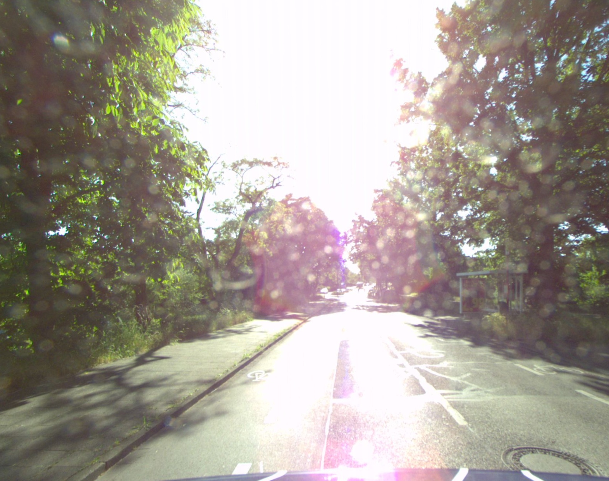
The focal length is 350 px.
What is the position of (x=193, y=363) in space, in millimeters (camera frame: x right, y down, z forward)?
(-2463, 2800, 8007)

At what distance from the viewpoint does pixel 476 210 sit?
2390 cm

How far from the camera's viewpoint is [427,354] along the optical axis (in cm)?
878

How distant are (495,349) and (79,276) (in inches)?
483

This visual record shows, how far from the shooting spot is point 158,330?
10.6 m

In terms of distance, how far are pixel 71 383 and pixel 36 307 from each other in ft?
8.61

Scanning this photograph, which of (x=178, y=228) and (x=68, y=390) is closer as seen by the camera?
(x=68, y=390)

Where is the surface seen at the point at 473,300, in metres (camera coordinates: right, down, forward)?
(8.84, 3.05, 17.18)

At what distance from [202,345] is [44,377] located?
181 inches

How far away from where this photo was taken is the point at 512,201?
1795 centimetres

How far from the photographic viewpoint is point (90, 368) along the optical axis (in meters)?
7.25

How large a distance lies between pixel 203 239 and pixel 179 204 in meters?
8.62

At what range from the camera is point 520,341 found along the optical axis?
962 cm

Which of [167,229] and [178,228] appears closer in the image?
[178,228]

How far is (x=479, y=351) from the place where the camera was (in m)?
9.09

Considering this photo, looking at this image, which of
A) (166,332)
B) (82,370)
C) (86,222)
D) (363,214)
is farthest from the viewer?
(363,214)

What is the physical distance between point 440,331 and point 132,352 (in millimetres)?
11103

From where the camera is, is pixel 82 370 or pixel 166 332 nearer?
pixel 82 370

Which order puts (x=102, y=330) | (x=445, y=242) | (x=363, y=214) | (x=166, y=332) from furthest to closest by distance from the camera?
(x=363, y=214) → (x=445, y=242) → (x=166, y=332) → (x=102, y=330)

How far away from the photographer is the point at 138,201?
7.27m

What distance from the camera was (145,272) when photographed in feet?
36.1

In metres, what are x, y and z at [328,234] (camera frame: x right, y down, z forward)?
(3.09, -0.58, 42.06)

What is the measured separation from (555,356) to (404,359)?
156 inches
